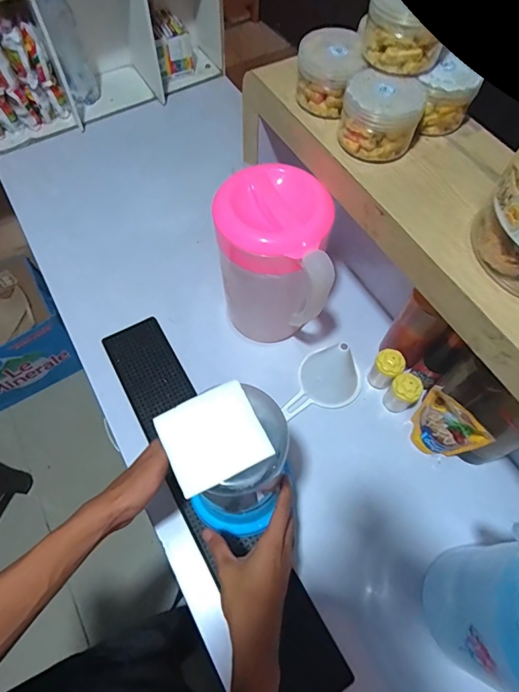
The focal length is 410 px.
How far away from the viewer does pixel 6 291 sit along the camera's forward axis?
54.80 inches

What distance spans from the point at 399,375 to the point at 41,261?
72.2 centimetres

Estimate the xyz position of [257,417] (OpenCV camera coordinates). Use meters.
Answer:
(-0.002, 0.065, 0.379)

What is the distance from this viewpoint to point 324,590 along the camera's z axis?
1.832ft

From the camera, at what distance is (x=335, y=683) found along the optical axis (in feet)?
1.636

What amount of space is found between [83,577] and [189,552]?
29.10 inches

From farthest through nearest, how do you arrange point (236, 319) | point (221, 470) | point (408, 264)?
point (236, 319) → point (408, 264) → point (221, 470)

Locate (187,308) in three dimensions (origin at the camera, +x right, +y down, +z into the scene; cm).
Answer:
(-12.7, -6.6, 72.8)

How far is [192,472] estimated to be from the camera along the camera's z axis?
0.360 meters

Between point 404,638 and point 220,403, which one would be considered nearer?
point 220,403

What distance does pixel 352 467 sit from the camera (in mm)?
633

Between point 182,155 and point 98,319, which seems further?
point 182,155

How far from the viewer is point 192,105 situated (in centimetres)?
97.6

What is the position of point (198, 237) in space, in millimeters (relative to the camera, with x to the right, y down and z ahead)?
(-120, -212, 814)

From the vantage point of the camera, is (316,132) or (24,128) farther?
(24,128)

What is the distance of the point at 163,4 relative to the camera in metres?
1.002

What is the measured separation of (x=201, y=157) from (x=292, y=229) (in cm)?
50.9

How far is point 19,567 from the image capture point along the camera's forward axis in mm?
379

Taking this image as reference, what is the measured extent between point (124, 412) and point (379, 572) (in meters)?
0.479

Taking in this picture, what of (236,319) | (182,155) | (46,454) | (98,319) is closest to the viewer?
(236,319)

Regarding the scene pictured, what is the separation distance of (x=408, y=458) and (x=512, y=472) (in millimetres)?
156

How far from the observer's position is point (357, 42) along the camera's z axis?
495 millimetres

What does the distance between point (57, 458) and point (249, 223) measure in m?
1.254
